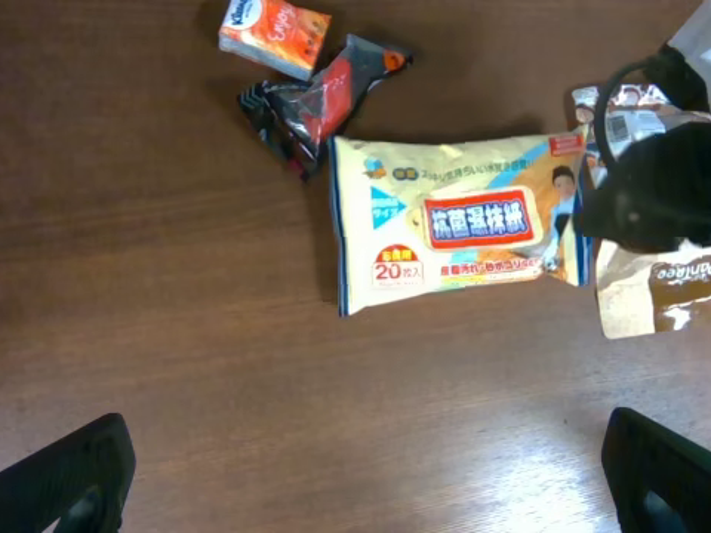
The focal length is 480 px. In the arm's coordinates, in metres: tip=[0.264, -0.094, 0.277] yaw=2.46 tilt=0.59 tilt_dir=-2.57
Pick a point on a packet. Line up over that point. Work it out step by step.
Packet: pixel (273, 31)
Spot straight below the gripper: (294, 345)
Offset right in the image ≈ -0.023 m
Offset up in the image ≈ 0.233 m
Image right, in the arm's axes = (cos(yaw), sin(yaw)) = (cos(2.46), sin(2.46)) = (-0.777, 0.630)
Image up, in the arm's axes = (-sin(yaw), cos(yaw)) = (-0.630, -0.777)
Move = offset right × image right + offset up × image up = -0.023 × (-0.777, 0.630) + 0.233 × (-0.630, -0.777) = (-0.129, -0.196) m
Goal = tip + move = (0.264, -0.094) + (-0.129, -0.196) = (0.135, -0.290) m
Length of the move = √((-0.129)² + (-0.196)²) = 0.235 m
Lined up before the move (within 0.02 m)? 0.235 ≥ 0.02, so no
